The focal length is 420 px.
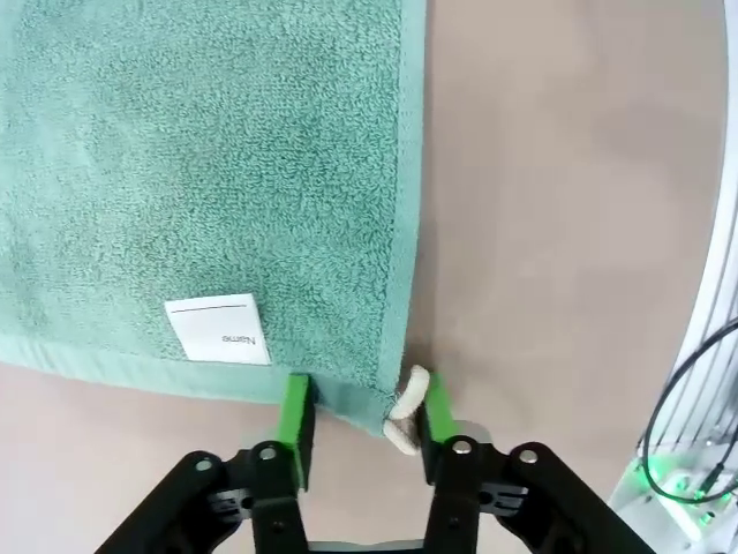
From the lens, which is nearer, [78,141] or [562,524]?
[562,524]

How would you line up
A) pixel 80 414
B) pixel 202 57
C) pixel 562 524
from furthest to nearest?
pixel 80 414, pixel 202 57, pixel 562 524

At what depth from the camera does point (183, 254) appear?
0.138 metres

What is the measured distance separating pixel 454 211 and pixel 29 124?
0.171m

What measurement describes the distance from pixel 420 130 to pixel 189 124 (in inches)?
2.98

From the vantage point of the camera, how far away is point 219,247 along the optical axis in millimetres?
137

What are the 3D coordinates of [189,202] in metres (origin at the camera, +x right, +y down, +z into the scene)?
(-0.061, -0.028, 0.132)

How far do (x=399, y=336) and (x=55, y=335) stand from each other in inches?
5.97

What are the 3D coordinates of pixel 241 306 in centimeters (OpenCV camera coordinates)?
(-4.5, 0.8, 14.4)

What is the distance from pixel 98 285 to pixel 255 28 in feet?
0.369

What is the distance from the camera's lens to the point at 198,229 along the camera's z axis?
0.135 m

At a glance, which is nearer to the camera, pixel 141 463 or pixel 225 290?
pixel 225 290

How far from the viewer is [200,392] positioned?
0.514 ft

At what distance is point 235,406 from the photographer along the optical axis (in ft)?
0.520

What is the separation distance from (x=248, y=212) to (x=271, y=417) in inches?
3.20

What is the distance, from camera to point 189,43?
0.115 meters

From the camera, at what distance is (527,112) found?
0.399 ft

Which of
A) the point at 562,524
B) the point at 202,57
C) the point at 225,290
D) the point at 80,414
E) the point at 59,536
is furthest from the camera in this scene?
the point at 59,536

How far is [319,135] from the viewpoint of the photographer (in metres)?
0.125

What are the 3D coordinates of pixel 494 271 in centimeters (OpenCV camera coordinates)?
(4.3, -0.4, 13.9)

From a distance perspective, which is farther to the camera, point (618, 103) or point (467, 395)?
point (467, 395)

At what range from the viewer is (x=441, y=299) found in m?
0.142

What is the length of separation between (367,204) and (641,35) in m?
0.121
